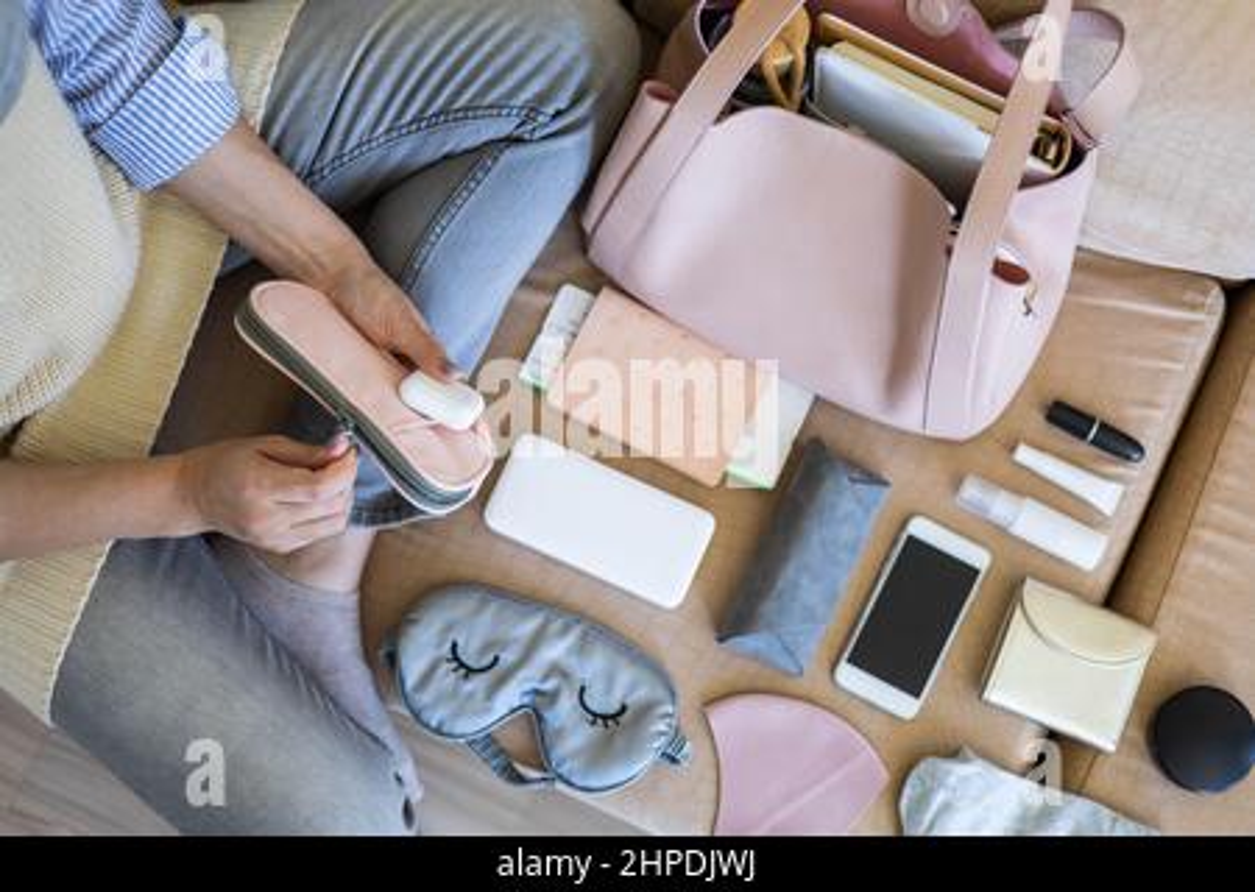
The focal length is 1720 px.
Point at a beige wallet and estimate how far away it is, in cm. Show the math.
Pixel: (656, 388)
Opposite edges: (575, 344), (743, 433)
Size in the image = sqrt((743 - 575)^2 + (433 - 344)^2) = 190 px
Real size: about 13.8 cm
Distance from the camera = focal length * real size / size in the image = 1720 * 13.8 / 190 = 124.9 cm
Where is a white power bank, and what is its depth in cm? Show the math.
Pixel: (601, 522)
Opposite edges: (503, 478), (698, 564)
Size in the image = sqrt((698 - 503)^2 + (564 - 478)^2) = 213 px
Real size: about 15.3 cm
Distance from the camera = focal length * real size / size in the image = 1720 * 15.3 / 213 = 123.5 cm
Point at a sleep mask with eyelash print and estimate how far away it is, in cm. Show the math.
Pixel: (536, 678)
Opposite edges: (394, 634), (687, 748)
Size in the image = sqrt((687 - 394)^2 + (748 - 634)^2) = 314 px
Real size: about 22.1 cm
Distance from the camera = focal length * real size / size in the image = 1720 * 22.1 / 314 = 121.1 cm
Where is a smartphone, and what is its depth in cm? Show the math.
Pixel: (913, 617)
Opposite edges: (874, 703), (952, 533)
Size in the image = sqrt((952 - 874)^2 + (703 - 533)^2) = 187 px
Real size: about 13.3 cm
Distance from the camera = focal length * real size / size in the image = 1720 * 13.3 / 187 = 122.3 cm
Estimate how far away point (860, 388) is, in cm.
121.1
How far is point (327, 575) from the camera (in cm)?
120.8
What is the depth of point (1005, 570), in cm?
123.3
